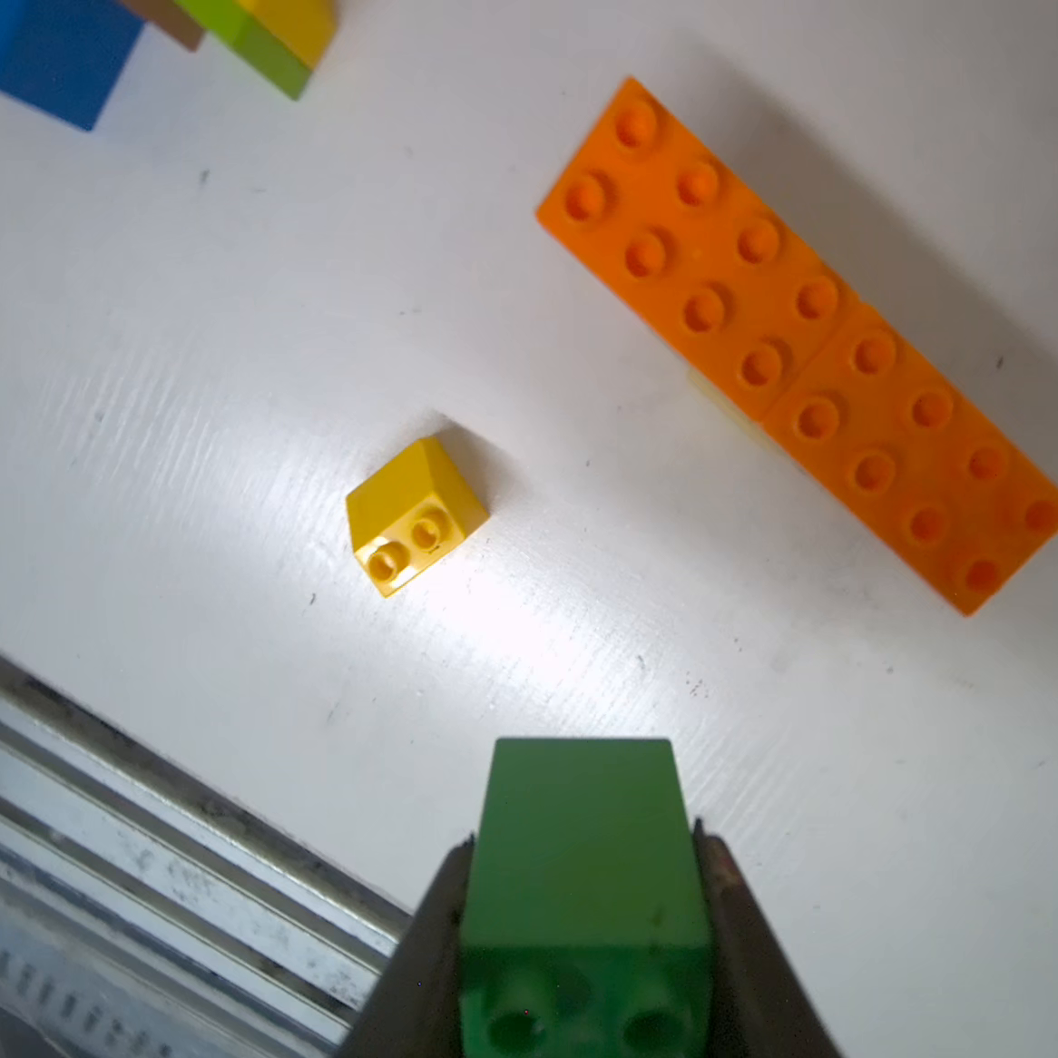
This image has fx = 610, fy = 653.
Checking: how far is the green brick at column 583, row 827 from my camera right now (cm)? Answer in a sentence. The distance from the camera to the green brick at column 583, row 827 is 9.2cm.
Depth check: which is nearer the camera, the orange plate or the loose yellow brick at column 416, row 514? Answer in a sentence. In the comparison between the orange plate and the loose yellow brick at column 416, row 514, the closer to the camera is the orange plate.
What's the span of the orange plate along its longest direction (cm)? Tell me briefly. Tip to tip, the orange plate measures about 6.3cm.
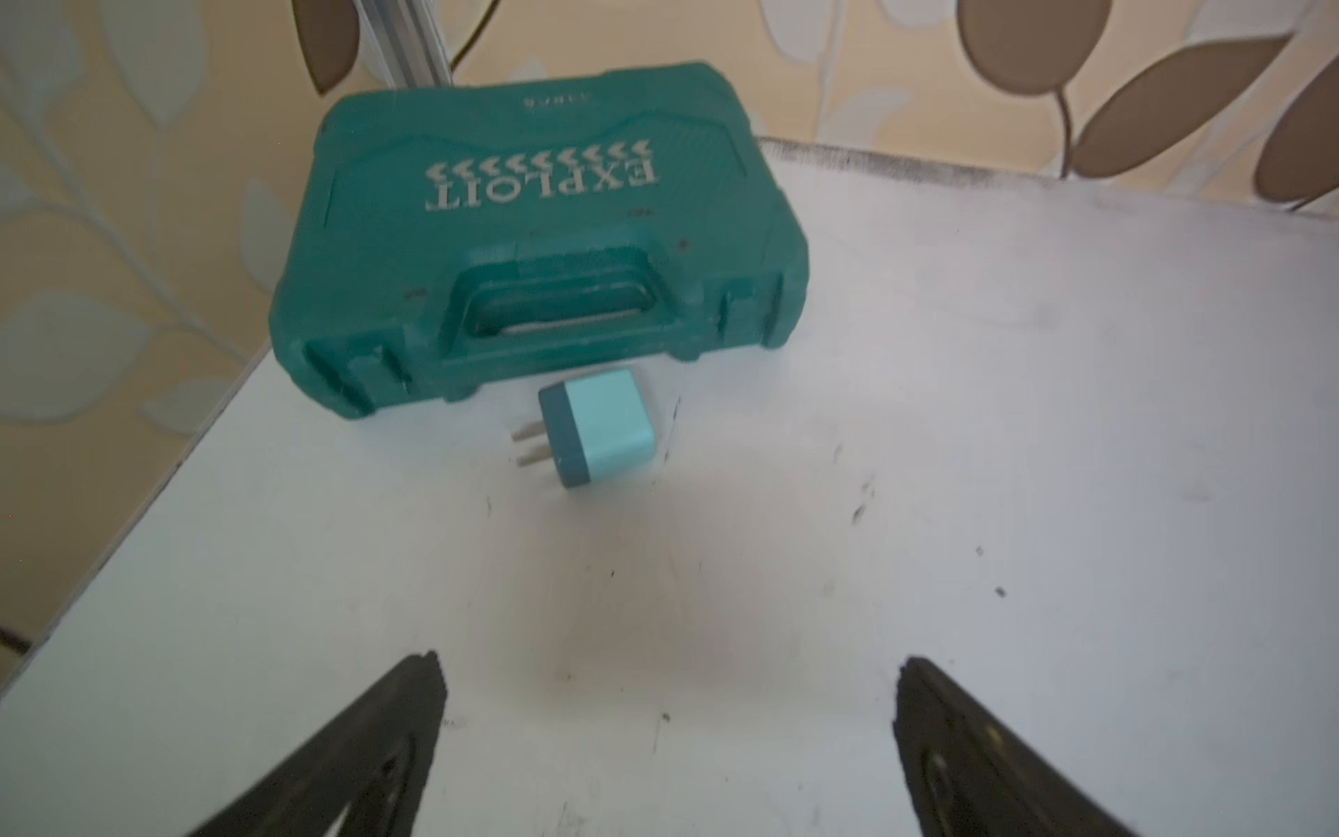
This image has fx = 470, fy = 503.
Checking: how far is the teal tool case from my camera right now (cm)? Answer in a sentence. The distance from the camera to the teal tool case is 21.8cm.
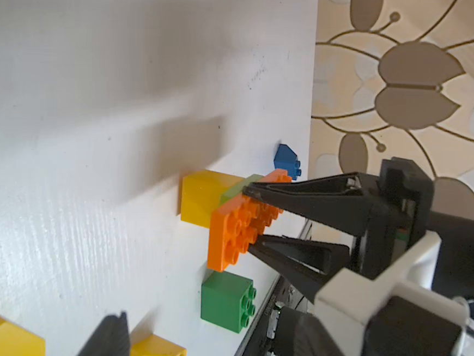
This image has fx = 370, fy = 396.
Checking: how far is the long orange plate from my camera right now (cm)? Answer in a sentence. The distance from the camera to the long orange plate is 23.7cm.
